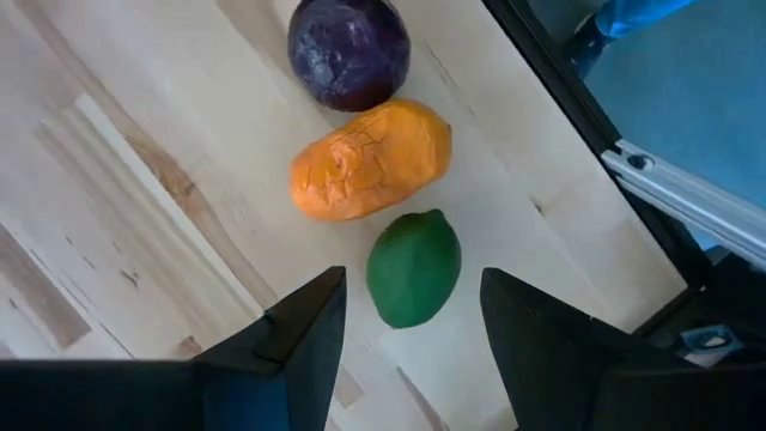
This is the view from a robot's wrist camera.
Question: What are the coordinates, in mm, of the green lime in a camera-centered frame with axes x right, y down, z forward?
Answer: (14, 25, 199)

